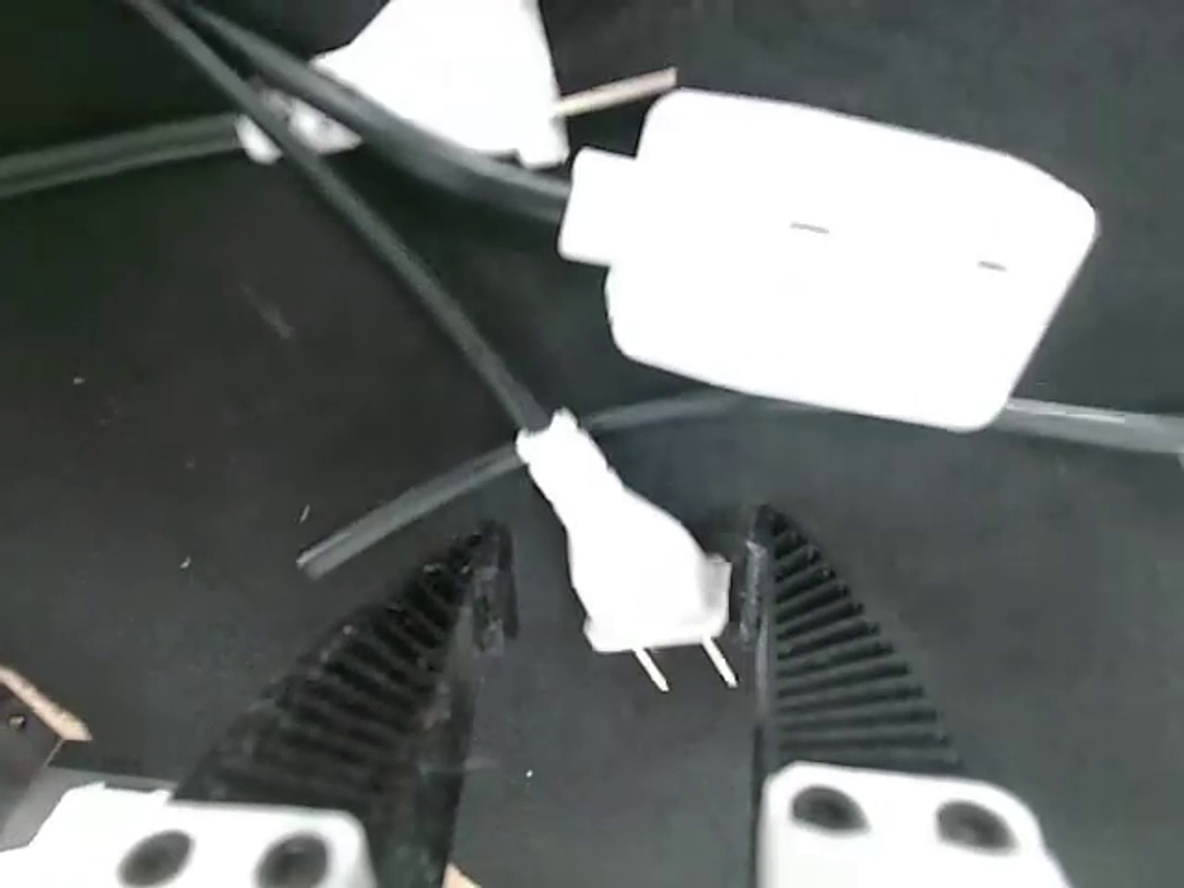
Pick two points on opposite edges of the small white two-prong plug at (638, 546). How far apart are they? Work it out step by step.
Actual size ≈ 2.0 cm
Opposite edges: (583, 606), (669, 514)
Size in pixels = √((669 − 583)² + (606 − 514)²) = 126 px
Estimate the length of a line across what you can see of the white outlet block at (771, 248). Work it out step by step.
Actual size ≈ 5.9 cm
Opposite edges: (569, 205), (1057, 310)
Size in pixels = √((1057 − 569)² + (310 − 205)²) = 499 px
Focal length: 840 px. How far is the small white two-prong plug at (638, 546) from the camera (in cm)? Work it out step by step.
Distance = focal length × actual size ÷ size in pixels = 840 × 2.0 ÷ 126 = 13.3 cm
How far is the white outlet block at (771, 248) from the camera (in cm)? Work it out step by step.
Distance = focal length × actual size ÷ size in pixels = 840 × 5.9 ÷ 499 = 9.9 cm
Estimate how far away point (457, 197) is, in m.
0.114
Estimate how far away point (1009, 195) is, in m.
0.094
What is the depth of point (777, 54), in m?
0.105
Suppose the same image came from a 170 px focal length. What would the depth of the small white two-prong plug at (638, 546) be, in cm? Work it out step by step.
Distance = focal length × actual size ÷ size in pixels = 170 × 2.0 ÷ 126 = 2.7 cm
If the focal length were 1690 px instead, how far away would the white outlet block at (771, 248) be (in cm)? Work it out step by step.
Distance = focal length × actual size ÷ size in pixels = 1690 × 5.9 ÷ 499 = 20.0 cm
